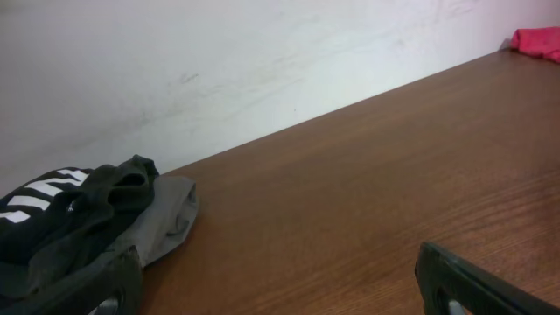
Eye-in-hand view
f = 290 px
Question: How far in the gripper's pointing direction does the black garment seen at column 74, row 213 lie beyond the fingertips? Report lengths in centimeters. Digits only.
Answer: 18.0

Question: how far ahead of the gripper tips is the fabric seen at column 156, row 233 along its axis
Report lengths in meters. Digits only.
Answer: 0.202

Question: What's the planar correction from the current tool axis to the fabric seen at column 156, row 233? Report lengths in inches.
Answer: 6.1 to the left; 6.5 down

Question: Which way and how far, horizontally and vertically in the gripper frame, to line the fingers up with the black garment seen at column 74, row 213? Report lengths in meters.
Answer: 0.227 to the left; 0.119 down

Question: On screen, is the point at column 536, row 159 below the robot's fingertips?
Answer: no

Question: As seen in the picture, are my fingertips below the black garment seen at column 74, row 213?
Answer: yes

